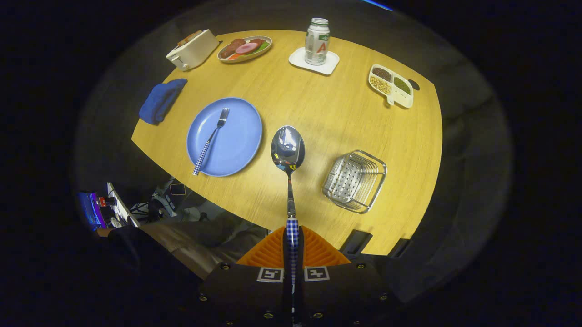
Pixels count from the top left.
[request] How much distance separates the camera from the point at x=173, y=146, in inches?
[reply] 13.2 in.
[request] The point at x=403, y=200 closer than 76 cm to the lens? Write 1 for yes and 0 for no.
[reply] 1
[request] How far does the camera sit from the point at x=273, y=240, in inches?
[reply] 4.4 in.
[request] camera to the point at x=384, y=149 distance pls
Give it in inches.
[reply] 12.4 in.
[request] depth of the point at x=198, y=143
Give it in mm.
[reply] 319 mm.
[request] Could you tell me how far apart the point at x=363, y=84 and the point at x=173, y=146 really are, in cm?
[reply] 60.0 cm.
